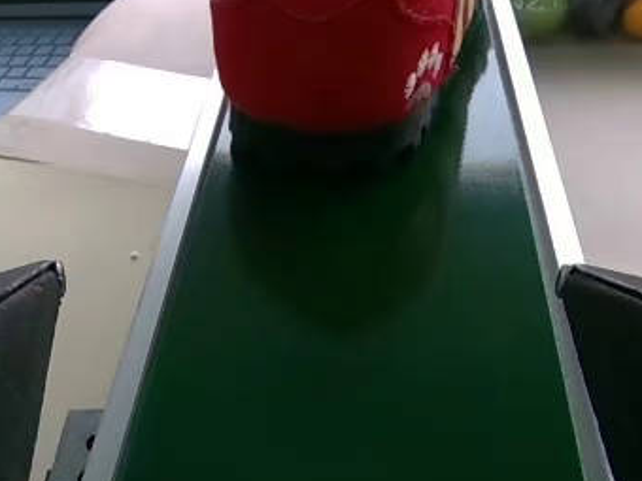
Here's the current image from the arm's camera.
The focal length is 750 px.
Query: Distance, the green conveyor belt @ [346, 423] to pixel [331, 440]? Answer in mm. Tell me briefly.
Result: They're about 4 mm apart.
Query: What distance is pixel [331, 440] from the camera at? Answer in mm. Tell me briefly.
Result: Depth: 117 mm.
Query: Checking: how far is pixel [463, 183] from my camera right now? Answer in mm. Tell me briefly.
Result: It's roughly 155 mm from the lens.
